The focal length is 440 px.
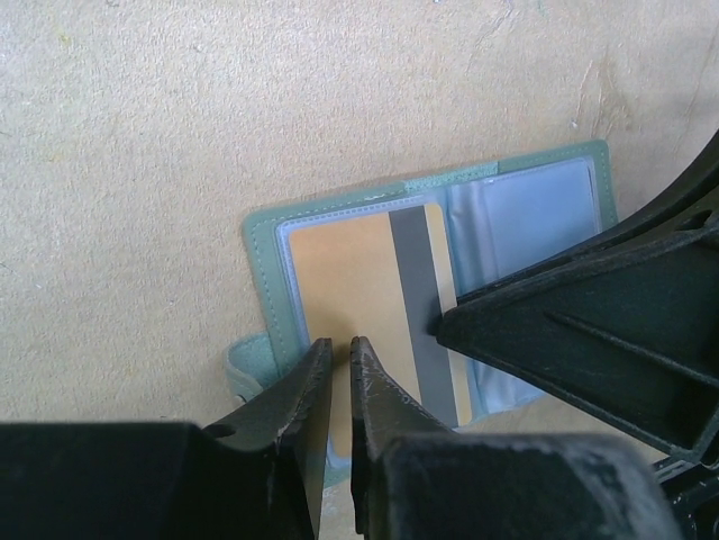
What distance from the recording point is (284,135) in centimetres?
14.7

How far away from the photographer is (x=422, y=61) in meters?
0.162

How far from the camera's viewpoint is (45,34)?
12.1cm

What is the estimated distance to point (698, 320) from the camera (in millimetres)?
121

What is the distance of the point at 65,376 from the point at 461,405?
0.466 feet

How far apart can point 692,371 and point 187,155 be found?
160mm

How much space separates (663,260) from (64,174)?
173 millimetres

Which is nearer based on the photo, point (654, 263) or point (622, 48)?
point (654, 263)

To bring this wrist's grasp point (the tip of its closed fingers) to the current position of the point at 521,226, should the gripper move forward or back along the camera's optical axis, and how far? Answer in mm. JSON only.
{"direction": "forward", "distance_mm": 35}

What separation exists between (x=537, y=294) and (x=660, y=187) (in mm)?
128

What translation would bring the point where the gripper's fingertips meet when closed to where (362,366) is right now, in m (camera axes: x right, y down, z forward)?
(0.007, -0.001, -0.035)

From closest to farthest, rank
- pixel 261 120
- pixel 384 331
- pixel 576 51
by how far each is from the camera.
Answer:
pixel 261 120 < pixel 384 331 < pixel 576 51

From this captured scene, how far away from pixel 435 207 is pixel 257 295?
7.4 cm

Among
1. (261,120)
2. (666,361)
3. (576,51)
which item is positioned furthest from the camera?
(576,51)

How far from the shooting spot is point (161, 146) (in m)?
0.134

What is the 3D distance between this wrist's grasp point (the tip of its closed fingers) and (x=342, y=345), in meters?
0.012

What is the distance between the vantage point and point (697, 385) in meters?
0.123

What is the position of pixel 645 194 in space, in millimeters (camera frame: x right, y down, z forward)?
(135, -38, 208)

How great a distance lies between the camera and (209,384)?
0.479 feet

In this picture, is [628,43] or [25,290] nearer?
[25,290]

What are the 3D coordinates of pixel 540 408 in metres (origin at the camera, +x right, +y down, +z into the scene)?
(0.081, 0.062, 0.199)

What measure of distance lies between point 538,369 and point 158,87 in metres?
0.148

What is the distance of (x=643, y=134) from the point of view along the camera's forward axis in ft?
0.671

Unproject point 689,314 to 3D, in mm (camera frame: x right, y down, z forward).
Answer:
(91, 11, 122)

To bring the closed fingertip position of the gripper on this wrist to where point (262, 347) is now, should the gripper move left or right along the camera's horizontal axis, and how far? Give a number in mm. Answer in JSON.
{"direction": "left", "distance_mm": 27}

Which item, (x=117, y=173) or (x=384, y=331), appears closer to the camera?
(x=117, y=173)

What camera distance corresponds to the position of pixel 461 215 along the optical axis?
0.173m
